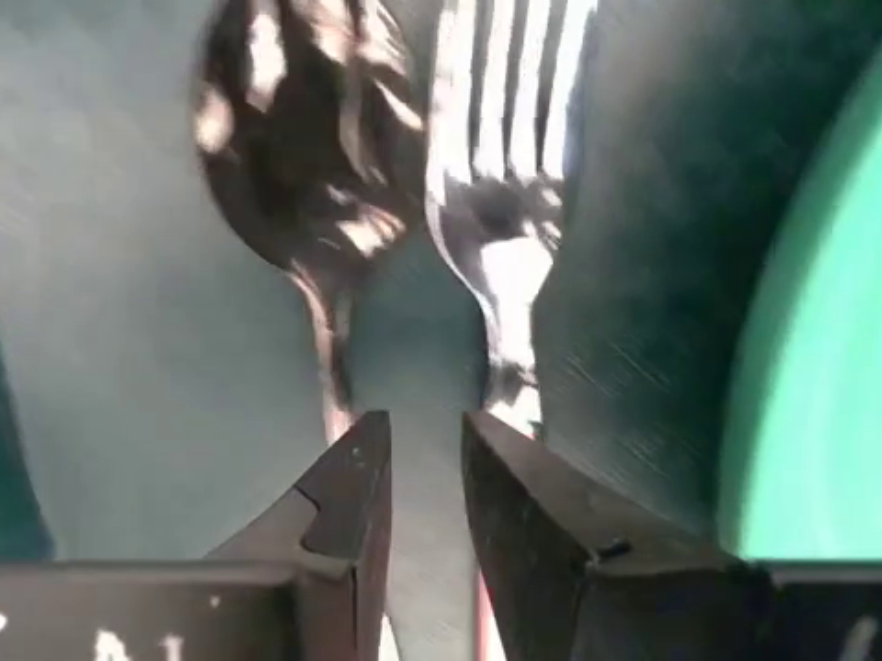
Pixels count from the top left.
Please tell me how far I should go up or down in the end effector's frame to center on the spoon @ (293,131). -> 5.3 centimeters up
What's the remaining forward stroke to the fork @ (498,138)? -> about 1.4 centimeters
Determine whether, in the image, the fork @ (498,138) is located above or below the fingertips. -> above
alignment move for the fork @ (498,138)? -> 1.3 centimeters to the right, 5.2 centimeters up
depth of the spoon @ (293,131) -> about 10.7 centimeters
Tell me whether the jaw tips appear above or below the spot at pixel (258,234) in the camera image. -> below
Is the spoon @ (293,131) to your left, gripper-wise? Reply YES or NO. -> YES
